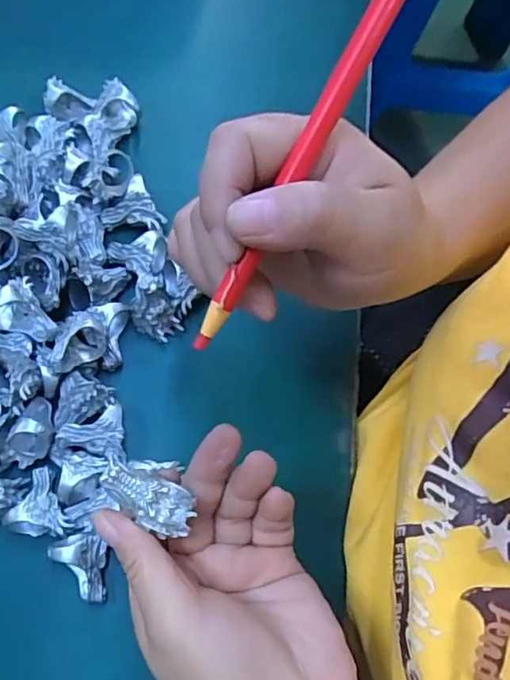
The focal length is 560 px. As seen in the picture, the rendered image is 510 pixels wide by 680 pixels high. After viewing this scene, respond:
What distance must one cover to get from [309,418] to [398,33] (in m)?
0.88

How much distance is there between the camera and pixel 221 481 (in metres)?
0.23

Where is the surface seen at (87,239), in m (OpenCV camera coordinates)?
(-0.102, -0.057, 0.331)

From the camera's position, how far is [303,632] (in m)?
0.21

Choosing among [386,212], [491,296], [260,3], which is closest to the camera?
[386,212]

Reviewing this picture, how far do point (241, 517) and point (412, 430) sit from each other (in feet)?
0.27

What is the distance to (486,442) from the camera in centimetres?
22.4

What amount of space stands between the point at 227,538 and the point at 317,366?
137mm

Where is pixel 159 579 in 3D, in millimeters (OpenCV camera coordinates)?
(-36, 91, 199)

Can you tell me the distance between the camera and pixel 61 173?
0.35 metres

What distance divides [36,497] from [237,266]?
6.37 inches

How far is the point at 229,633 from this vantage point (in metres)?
0.19

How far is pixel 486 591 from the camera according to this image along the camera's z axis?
0.639 ft

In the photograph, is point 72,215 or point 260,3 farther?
point 260,3

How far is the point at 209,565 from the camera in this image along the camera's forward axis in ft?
0.75

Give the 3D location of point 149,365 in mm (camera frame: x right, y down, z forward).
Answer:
(-65, 17, 329)

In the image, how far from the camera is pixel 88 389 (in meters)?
0.29

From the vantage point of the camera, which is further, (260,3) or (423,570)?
(260,3)

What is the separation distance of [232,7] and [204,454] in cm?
37.3

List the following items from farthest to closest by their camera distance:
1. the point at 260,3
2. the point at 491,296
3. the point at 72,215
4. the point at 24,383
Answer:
the point at 260,3 → the point at 72,215 → the point at 24,383 → the point at 491,296

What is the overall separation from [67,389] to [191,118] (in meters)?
0.23

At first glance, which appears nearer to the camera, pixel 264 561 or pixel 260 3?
pixel 264 561

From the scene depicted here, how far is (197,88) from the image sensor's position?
1.429 ft
